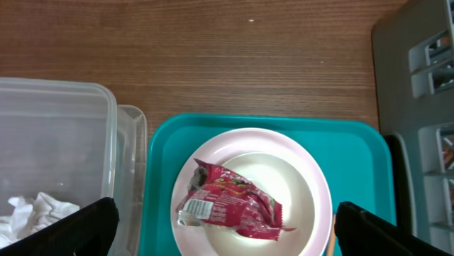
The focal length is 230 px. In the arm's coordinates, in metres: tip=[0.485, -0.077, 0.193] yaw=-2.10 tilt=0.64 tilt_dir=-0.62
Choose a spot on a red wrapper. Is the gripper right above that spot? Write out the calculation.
Red wrapper: pixel (225, 202)
Going straight down, the gripper lands at: (217, 189)
Gap right in the picture ≈ 0.009 m
Gap up in the picture ≈ -0.013 m
Picture right, in the arm's axes = (cos(yaw), sin(yaw)) = (cos(-2.10), sin(-2.10)) = (-0.505, -0.863)
Picture up, in the arm's axes = (-sin(yaw), cos(yaw)) = (0.863, -0.505)
Move = gap right × picture right + gap up × picture up = 0.009 × (-0.505, -0.863) + (-0.013) × (0.863, -0.505) = (-0.016, -0.001) m
Goal = tip + move = (0.485, -0.077) + (-0.016, -0.001) = (0.469, -0.078) m
Distance to move = √((-0.016)² + (-0.001)²) = 0.016 m
Lined up (within 0.02 m)? 0.016 < 0.02, so yes
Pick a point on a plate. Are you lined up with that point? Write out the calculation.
Plate: pixel (256, 151)
Going straight down, the gripper lands at: (217, 189)
Gap right in the picture ≈ 0.046 m
Gap up in the picture ≈ 0.038 m
Picture right, in the arm's axes = (cos(yaw), sin(yaw)) = (cos(-2.10), sin(-2.10)) = (-0.505, -0.863)
Picture up, in the arm's axes = (-sin(yaw), cos(yaw)) = (0.863, -0.505)
Move = gap right × picture right + gap up × picture up = 0.046 × (-0.505, -0.863) + 0.038 × (0.863, -0.505) = (0.010, -0.059) m
Goal = tip + move = (0.485, -0.077) + (0.010, -0.059) = (0.495, -0.136) m
Distance to move = √(0.010² + (-0.059)²) = 0.060 m
Lined up (within 0.02 m)? 0.060 ≥ 0.02, so no
